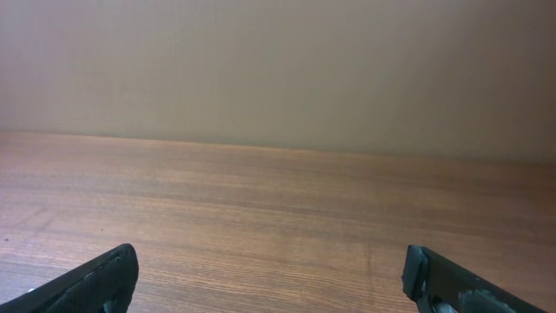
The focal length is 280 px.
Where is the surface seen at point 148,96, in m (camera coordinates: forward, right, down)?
(0.645, -0.292, -0.137)

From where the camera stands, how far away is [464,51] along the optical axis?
51.3 centimetres

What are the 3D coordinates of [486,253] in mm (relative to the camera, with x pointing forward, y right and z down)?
(347, 263, 121)

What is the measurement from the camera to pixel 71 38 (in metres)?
0.613

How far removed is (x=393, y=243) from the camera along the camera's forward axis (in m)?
0.364

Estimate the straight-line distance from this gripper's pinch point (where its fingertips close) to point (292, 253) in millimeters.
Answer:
268

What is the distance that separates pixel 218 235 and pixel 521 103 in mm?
605

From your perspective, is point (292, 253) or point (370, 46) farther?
point (370, 46)

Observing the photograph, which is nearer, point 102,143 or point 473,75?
point 473,75

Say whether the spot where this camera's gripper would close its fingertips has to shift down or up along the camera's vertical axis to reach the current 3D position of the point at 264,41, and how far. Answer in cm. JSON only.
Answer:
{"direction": "up", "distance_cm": 26.2}

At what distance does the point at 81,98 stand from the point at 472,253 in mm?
825

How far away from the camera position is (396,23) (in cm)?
51.1

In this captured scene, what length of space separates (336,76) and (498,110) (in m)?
0.322

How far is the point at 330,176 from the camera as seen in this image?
1.703 feet

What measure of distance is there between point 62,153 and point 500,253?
796 millimetres

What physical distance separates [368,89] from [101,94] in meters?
0.607

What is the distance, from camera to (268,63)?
0.575 meters

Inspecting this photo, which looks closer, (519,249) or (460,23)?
(519,249)

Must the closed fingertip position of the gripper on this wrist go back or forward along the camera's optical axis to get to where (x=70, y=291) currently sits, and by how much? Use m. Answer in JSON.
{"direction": "back", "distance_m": 0.031}

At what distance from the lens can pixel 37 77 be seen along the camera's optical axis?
66.5cm

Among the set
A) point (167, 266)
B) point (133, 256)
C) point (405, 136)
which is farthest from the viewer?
point (405, 136)

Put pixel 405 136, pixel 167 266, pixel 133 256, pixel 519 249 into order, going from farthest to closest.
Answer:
pixel 405 136
pixel 519 249
pixel 167 266
pixel 133 256

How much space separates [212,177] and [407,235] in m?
0.331

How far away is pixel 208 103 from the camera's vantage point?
2.073ft

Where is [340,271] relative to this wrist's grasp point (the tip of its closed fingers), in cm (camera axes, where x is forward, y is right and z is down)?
(22.7, 7.6, 9.8)

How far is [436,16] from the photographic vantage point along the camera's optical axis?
496mm

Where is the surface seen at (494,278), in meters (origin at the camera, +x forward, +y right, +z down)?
(0.313, 0.247, 0.138)
